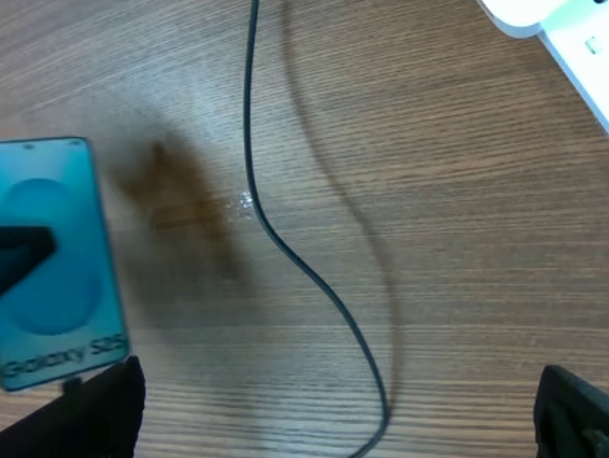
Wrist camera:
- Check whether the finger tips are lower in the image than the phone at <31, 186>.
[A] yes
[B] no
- A
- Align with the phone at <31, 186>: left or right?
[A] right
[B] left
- B
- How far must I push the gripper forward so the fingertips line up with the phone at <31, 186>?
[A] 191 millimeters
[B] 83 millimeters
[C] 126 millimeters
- A
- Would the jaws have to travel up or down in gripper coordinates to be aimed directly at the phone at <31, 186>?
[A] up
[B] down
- B
